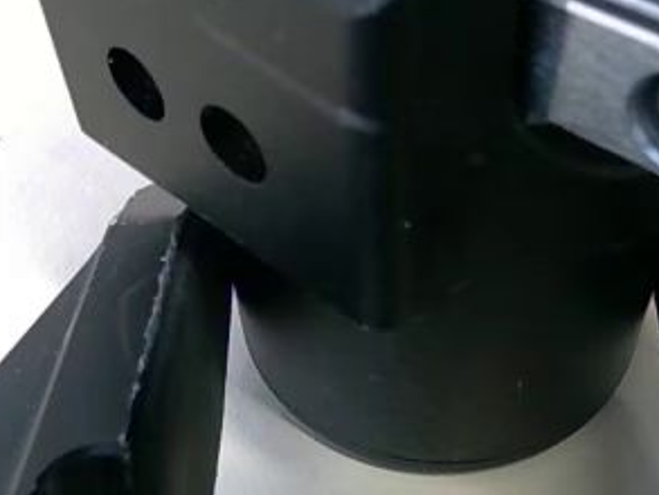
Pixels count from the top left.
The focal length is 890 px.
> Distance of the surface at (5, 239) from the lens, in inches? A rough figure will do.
The depth is 5 in.
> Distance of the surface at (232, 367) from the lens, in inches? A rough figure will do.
The depth is 4 in.
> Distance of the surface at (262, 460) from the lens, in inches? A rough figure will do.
The depth is 4 in.
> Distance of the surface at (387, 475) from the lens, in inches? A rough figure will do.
The depth is 4 in.
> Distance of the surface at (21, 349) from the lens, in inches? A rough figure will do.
The depth is 3 in.
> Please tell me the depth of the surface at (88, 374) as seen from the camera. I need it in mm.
The surface at (88, 374) sits about 65 mm away.
